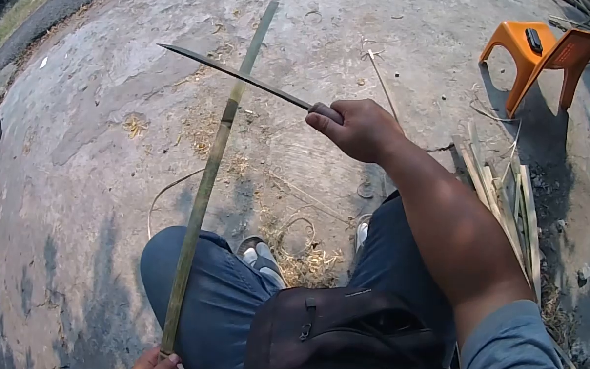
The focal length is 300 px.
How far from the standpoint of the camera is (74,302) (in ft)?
2.62

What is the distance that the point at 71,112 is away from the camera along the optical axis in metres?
1.11

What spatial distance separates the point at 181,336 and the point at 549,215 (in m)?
1.09

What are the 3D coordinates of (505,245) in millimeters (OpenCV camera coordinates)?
(239, 66, 275)

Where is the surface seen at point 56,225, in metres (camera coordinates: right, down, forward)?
(-0.932, 0.148, 0.892)

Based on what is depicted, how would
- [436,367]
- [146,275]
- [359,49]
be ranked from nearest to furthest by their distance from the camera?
[436,367], [146,275], [359,49]

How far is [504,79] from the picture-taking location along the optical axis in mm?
886

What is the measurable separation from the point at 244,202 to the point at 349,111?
54.8 centimetres

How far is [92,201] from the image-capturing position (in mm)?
916

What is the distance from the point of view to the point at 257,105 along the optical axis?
3.220 ft

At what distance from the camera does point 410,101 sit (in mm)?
912

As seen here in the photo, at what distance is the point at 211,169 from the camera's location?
0.44 metres

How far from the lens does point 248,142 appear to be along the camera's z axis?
3.071ft

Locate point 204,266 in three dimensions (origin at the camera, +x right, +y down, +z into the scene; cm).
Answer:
(-13.7, 12.4, 42.9)

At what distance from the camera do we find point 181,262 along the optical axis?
0.40 m

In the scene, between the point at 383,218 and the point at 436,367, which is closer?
the point at 436,367

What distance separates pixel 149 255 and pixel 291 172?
525 mm

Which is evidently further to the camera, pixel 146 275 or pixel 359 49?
pixel 359 49

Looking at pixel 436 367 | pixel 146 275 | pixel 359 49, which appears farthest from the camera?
pixel 359 49

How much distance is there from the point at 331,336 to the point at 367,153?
0.23 metres

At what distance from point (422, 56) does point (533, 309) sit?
99.3 cm

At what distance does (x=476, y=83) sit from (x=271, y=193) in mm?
826
